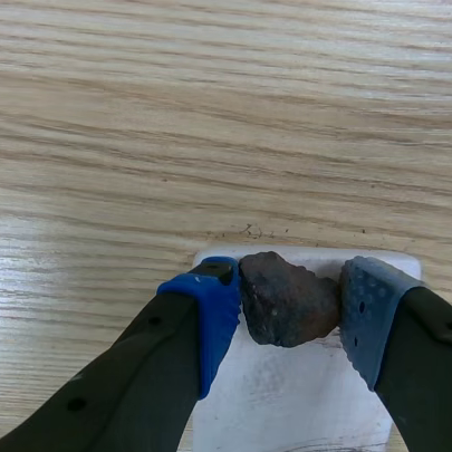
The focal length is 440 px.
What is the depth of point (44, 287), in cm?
12.6
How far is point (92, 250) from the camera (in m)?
0.122
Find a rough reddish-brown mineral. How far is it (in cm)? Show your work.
Position in the image: (292, 306)
Edge pixels: (242, 299), (339, 299)
Size in the image = 339 − 242 = 97 px
Real size ≈ 2.9 cm
Depth = focal length × real size ÷ size in the image = 440 × 2.9 ÷ 97 = 13.2 cm
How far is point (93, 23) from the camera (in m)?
0.101
